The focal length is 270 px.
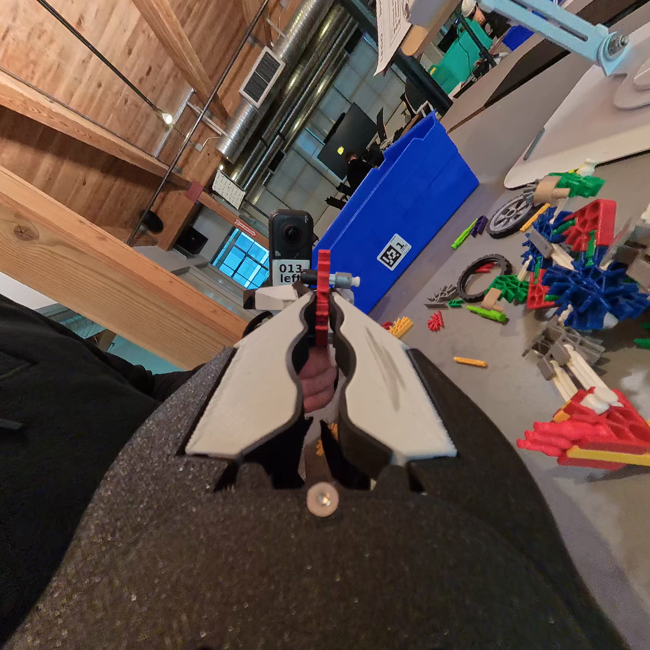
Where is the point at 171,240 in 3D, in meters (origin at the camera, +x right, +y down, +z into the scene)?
(-2.718, -1.492, 4.818)

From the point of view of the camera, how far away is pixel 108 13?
2.300m

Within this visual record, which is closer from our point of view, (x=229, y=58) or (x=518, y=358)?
(x=518, y=358)

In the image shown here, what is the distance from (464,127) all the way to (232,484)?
0.701 metres

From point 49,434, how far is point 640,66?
53.4 cm

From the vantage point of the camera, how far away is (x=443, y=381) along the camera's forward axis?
8.3 cm

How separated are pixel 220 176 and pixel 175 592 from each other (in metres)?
3.191

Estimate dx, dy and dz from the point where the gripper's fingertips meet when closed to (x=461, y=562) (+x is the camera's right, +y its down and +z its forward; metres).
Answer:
(0.021, 0.053, -0.109)

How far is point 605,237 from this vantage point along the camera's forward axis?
12.3 cm

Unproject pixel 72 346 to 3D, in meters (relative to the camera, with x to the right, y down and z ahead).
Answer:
(-0.270, 0.023, 0.292)

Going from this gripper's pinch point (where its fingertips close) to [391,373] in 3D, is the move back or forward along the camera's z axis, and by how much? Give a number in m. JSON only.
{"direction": "back", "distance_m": 0.067}

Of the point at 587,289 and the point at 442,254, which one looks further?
the point at 442,254

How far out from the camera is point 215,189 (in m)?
2.706

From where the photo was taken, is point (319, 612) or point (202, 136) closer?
point (319, 612)

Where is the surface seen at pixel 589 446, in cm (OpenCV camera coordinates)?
(8.9, 4.1, 9.1)

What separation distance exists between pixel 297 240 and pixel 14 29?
3.299 metres

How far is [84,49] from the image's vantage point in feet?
7.589

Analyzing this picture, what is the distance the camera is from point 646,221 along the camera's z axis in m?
0.104

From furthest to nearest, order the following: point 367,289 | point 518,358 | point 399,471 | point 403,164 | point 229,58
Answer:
point 229,58 → point 367,289 → point 403,164 → point 518,358 → point 399,471

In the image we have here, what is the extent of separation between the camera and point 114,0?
7.472ft

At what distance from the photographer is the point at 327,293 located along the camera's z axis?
0.140 m

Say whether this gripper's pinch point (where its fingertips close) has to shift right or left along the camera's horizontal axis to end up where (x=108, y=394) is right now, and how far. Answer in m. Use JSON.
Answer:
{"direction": "left", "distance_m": 0.211}

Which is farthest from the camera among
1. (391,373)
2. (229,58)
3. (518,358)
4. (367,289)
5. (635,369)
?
(229,58)

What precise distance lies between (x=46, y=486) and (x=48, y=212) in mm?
799

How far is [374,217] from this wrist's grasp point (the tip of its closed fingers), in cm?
23.1

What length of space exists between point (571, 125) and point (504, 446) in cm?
33.6

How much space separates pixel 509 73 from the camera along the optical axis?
1.617 ft
